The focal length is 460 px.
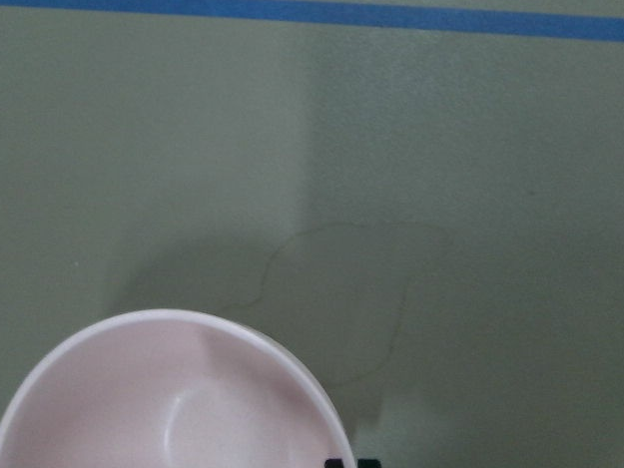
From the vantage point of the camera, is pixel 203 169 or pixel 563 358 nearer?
pixel 563 358

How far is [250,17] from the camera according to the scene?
0.213m

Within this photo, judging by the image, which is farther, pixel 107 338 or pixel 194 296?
pixel 194 296

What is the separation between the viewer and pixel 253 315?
20.4 centimetres

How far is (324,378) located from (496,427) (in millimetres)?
72

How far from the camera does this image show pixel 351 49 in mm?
206

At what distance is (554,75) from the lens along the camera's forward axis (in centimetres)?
19.2

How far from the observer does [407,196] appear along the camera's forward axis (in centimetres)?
19.8

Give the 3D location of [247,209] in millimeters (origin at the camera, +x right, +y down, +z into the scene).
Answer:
(-29, -11, 208)

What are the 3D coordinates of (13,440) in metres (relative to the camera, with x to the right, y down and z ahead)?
(-0.101, 0.070, 0.154)

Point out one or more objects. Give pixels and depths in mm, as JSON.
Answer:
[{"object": "bowl", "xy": [142, 406], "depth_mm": 187}]

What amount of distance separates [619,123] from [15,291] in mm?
280

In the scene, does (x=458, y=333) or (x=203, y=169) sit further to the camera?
(x=203, y=169)

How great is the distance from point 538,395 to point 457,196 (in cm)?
8.7

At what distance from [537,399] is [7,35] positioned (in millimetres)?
300

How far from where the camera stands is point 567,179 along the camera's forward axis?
0.620ft

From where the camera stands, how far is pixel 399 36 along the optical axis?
0.203 m

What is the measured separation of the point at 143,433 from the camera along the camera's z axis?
0.189 m
